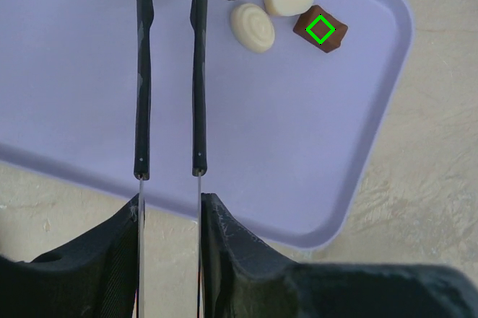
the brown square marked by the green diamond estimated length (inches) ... 1.4
